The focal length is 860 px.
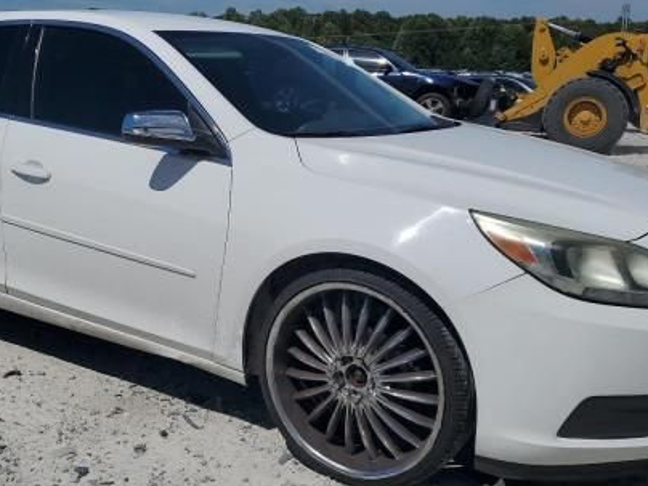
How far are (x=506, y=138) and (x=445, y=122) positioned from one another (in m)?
0.34

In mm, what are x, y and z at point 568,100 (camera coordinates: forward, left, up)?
(13816, -3853, 2256)

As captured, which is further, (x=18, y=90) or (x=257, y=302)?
(x=18, y=90)

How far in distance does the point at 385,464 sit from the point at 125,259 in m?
1.21

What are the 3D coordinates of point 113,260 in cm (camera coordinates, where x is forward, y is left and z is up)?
(322, 80, -7)

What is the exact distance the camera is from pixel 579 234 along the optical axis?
262cm

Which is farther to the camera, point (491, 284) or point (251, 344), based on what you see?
point (251, 344)

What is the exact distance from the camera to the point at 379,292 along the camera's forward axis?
2.74 m

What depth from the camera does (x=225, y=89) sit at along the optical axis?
10.7 ft

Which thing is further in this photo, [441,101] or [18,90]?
[441,101]

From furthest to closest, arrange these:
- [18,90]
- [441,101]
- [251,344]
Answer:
[441,101], [18,90], [251,344]

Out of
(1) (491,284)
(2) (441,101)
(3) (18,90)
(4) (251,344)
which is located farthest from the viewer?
(2) (441,101)

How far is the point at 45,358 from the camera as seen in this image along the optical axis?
12.7 ft

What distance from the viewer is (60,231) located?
3345 millimetres

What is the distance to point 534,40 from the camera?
1497 cm

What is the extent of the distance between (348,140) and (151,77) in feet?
2.76

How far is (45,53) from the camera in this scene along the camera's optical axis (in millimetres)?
3654

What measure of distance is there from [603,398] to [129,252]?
171 centimetres

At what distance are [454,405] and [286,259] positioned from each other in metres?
0.72

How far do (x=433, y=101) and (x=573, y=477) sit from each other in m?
14.4

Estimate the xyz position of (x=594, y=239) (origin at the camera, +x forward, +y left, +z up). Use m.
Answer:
(2.61, -0.80, 0.01)

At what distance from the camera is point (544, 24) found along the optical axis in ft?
49.0

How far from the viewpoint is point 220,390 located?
3.63 meters
